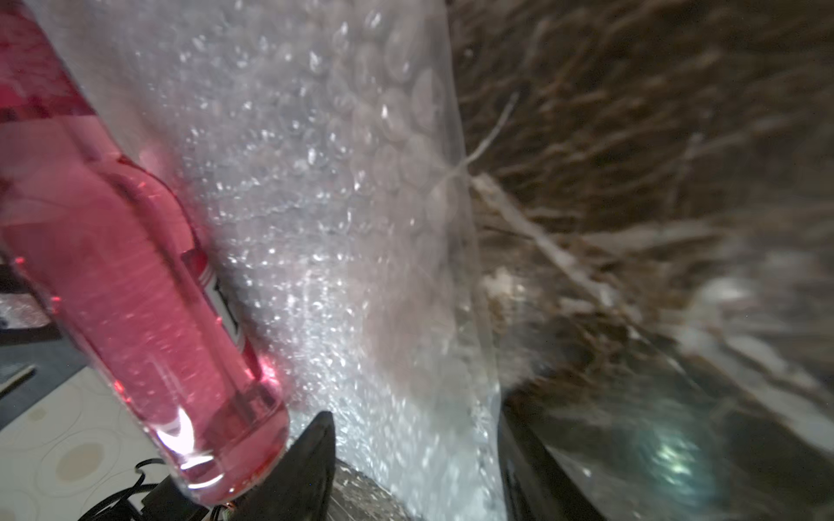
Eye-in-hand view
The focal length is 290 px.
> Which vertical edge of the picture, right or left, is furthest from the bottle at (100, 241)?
right
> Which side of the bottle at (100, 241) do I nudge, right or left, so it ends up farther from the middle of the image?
right
